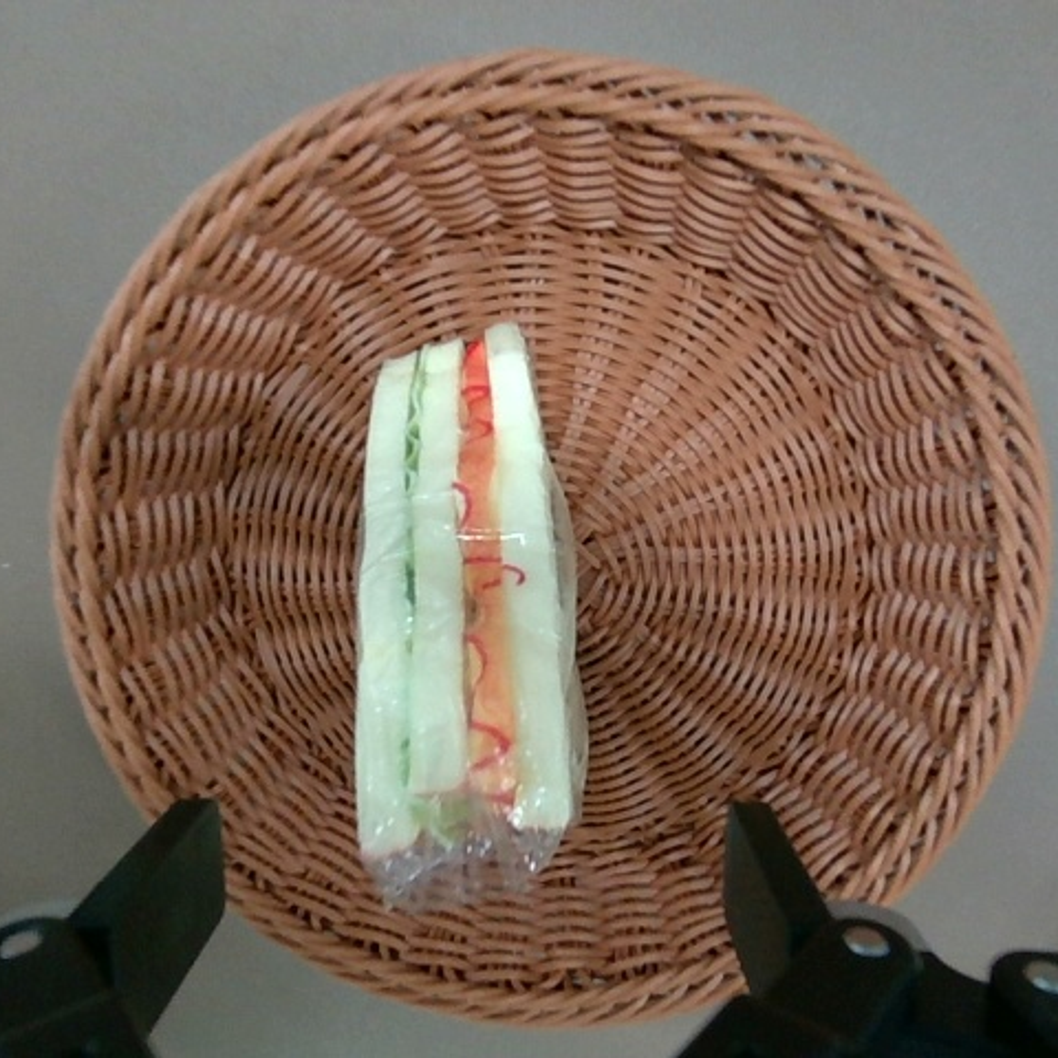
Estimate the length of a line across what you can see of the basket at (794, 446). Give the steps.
True size ≈ 29.0 cm
Edge pixels: (126, 785), (971, 286)
Size in the image = √((971 - 126)² + (785 - 286)²) = 981 px
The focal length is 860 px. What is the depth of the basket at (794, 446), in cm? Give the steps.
Depth = focal length · true size / size in the image = 860 · 29.0 / 981 = 25.4 cm
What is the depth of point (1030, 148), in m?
0.272
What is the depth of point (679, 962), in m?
0.279
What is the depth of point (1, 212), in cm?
29.0
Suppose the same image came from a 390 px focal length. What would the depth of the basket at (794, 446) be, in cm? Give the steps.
Depth = focal length · true size / size in the image = 390 · 29.0 / 981 = 11.5 cm
